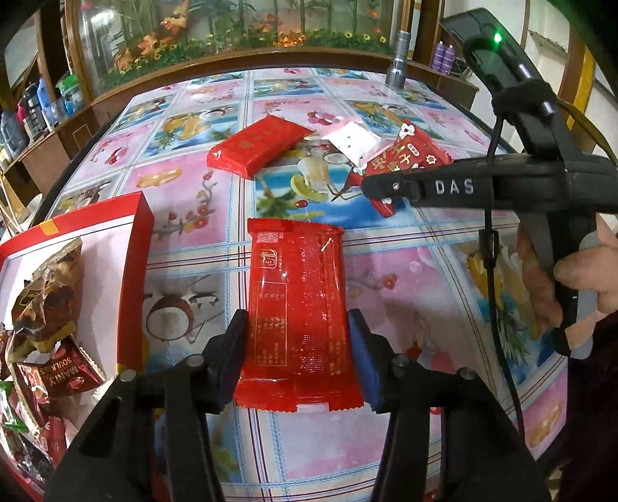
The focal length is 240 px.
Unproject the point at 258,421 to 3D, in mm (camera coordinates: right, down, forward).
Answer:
(-19, 83, 95)

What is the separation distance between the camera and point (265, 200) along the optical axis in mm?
180

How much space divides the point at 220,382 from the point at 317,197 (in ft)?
0.49

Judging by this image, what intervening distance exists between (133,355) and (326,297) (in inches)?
4.35

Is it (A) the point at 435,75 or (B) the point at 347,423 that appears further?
(A) the point at 435,75

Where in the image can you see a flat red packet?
(297,301)

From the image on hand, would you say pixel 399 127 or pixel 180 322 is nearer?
pixel 180 322

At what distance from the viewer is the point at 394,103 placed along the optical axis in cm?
33.8

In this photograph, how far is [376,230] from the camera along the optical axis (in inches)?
6.50

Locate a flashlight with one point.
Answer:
(398, 58)

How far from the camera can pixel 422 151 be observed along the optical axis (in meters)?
0.14

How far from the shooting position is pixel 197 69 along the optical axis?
822 mm

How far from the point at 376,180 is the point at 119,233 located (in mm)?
199

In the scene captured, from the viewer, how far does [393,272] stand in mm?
145

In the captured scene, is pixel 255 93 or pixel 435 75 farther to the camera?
pixel 435 75

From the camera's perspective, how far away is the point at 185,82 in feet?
1.31

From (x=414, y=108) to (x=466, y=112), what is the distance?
0.19m

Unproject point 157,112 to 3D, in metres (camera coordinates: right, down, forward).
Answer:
(-0.256, -0.258, 0.324)

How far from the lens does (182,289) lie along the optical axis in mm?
135
